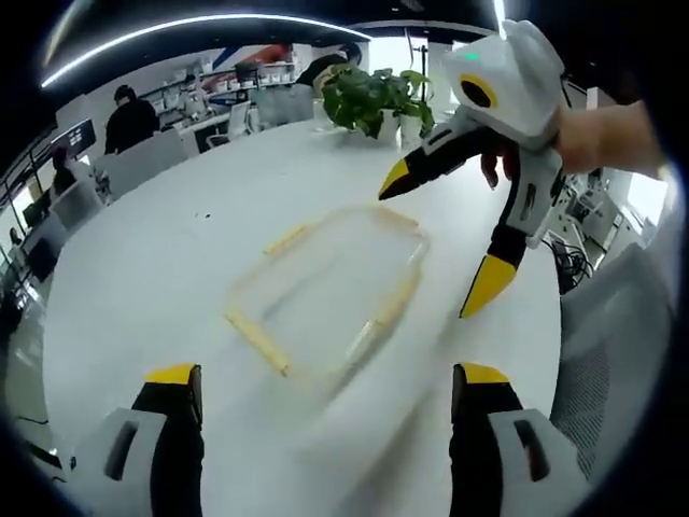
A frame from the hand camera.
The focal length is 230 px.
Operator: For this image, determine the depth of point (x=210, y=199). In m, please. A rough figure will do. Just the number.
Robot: 0.43
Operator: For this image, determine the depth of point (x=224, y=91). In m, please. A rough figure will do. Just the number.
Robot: 2.63
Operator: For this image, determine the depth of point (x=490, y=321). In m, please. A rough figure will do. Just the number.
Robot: 0.21
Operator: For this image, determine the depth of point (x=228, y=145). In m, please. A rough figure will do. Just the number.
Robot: 0.79
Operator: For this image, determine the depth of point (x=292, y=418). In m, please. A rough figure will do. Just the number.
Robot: 0.15
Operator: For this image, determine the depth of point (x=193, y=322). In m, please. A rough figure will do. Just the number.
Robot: 0.22
